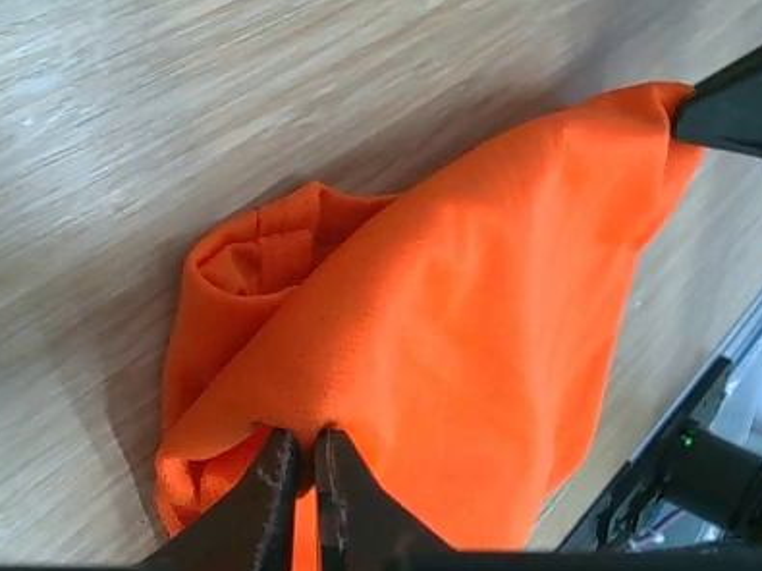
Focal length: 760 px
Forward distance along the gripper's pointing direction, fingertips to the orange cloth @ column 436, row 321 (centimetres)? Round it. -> Looks like 5 cm.
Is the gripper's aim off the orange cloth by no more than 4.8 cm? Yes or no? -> Yes
